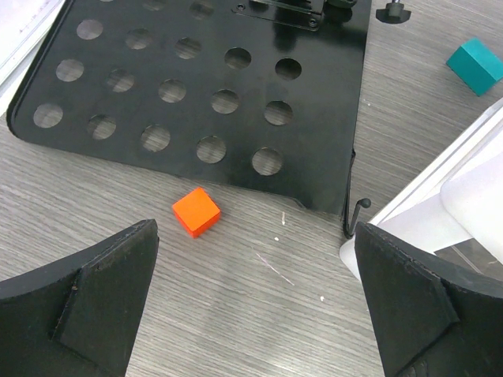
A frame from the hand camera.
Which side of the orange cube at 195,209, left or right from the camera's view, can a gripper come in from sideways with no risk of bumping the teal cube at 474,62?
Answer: left
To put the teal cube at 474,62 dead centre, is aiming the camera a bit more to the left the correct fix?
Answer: no
